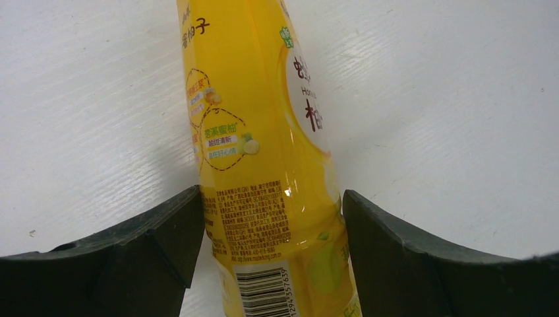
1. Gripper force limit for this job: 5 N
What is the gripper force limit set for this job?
5 N
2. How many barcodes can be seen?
One barcode can be seen.
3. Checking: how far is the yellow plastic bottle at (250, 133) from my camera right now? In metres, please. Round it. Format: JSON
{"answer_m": 0.11}
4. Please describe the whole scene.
A shiny yellow package with printed text and a barcode sits between two black gripper fingers. Behind it is a plain, light-coloured surface with nothing else on it.
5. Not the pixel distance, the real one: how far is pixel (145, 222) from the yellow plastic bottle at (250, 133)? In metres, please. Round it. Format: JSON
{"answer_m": 0.05}
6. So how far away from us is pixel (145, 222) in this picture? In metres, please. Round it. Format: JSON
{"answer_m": 0.09}
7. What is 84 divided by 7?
12
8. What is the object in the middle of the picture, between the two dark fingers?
It is a shiny yellow package with printed writing and a barcode on it.
